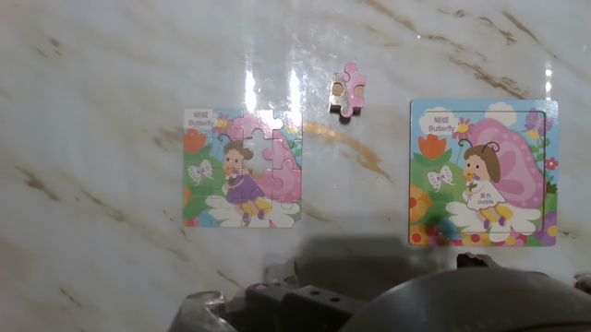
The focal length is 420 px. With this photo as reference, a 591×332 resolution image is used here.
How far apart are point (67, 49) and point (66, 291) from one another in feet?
0.808

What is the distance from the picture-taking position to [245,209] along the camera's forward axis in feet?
1.400

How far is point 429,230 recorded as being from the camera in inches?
16.79

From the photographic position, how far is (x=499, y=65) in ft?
1.387

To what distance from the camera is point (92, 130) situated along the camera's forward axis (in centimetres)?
42.6

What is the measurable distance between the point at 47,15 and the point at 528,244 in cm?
53.9

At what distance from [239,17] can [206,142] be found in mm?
131

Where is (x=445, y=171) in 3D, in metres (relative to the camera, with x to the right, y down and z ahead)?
(0.146, 0.002, 0.424)

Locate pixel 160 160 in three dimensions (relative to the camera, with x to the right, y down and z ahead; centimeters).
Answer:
(-14.4, -0.8, 42.7)

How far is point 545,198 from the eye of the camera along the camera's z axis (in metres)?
0.424

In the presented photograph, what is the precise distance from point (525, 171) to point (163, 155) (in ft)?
1.204

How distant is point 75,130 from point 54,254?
12.9 centimetres

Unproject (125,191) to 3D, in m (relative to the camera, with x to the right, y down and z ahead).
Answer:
(-0.180, 0.023, 0.427)

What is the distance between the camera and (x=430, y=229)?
16.79 inches

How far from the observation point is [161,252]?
42.8 centimetres

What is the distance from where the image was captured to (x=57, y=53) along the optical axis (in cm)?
42.4

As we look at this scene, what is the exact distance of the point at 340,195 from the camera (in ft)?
1.401

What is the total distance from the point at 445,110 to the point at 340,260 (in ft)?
0.611
